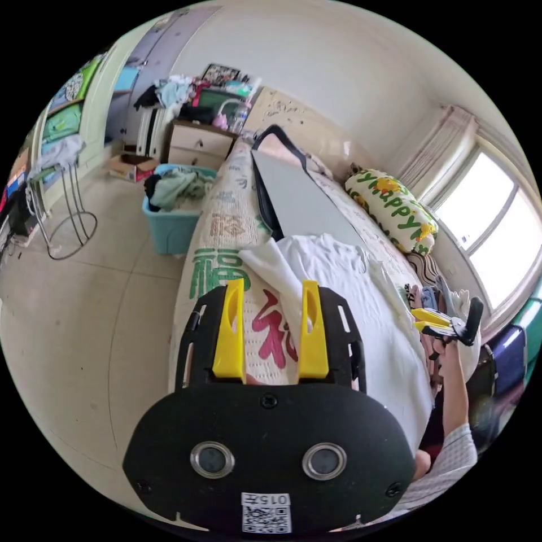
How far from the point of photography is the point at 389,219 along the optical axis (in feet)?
3.684

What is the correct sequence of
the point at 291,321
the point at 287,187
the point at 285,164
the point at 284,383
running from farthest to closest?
the point at 285,164, the point at 287,187, the point at 291,321, the point at 284,383

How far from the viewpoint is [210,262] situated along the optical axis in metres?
0.239

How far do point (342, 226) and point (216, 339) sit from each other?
643 mm

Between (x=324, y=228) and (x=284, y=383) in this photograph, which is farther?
(x=324, y=228)

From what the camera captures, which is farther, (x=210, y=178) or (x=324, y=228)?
(x=210, y=178)

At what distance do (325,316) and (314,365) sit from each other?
3.1 cm

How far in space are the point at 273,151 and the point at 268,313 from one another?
1224 mm

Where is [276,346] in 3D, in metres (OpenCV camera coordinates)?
(0.004, 0.091, 0.196)

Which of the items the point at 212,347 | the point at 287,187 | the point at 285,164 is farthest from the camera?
the point at 285,164

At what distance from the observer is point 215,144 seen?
933 mm

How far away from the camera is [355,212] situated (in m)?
1.001

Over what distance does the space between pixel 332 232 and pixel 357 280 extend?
7.44 inches

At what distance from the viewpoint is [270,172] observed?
2.008ft

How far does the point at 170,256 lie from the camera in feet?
2.237

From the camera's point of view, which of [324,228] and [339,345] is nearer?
[339,345]

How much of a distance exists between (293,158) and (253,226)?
3.728ft

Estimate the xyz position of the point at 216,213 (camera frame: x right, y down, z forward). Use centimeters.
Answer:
(-13.1, -14.5, 33.0)

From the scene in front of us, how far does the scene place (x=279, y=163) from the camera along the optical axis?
2.747 ft

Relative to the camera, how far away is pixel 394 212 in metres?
1.075

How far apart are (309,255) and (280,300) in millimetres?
132

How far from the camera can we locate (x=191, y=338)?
73mm

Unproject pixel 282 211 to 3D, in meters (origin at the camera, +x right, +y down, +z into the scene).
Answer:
(0.021, -0.173, 0.397)
